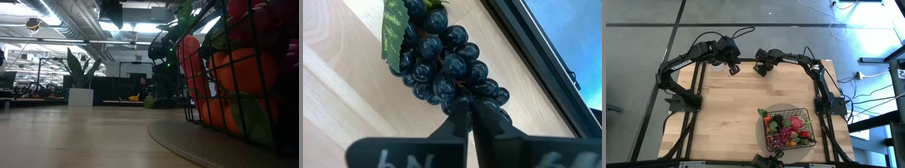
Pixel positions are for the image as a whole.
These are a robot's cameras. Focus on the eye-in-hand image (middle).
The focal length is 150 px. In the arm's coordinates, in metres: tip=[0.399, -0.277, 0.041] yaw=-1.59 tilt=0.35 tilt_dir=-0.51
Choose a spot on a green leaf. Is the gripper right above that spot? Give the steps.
Green leaf: pixel (394, 32)
Going straight down, the gripper lands at: (454, 100)
Offset right in the image ≈ -0.050 m
Offset up in the image ≈ 0.053 m
Image right, in the arm's axes = (cos(yaw), sin(yaw)) = (cos(-1.59), sin(-1.59)) = (-0.019, -1.000)
Image up, in the arm's axes = (-sin(yaw), cos(yaw)) = (1.000, -0.019)
Move = offset right × image right + offset up × image up = -0.050 × (-0.019, -1.000) + 0.053 × (1.000, -0.019) = (0.054, 0.049) m
New position = tip + move = (0.399, -0.277) + (0.054, 0.049) = (0.453, -0.228) m
Distance to move = √(0.054² + 0.049²) = 0.073 m
Lined up (within 0.02 m)? 0.073 ≥ 0.02, so no
